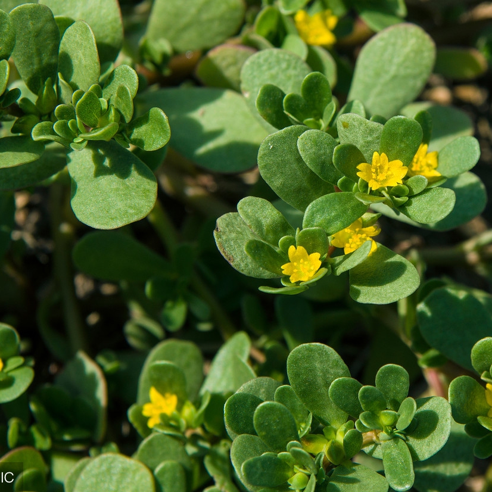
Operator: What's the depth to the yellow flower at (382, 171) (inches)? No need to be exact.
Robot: 6in
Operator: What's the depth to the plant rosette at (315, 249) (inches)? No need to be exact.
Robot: 6in
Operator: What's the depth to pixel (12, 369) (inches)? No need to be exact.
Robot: 7in
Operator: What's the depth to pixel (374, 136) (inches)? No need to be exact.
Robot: 6in
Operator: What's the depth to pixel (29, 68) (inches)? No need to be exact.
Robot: 6in
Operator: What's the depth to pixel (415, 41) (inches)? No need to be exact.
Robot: 7in
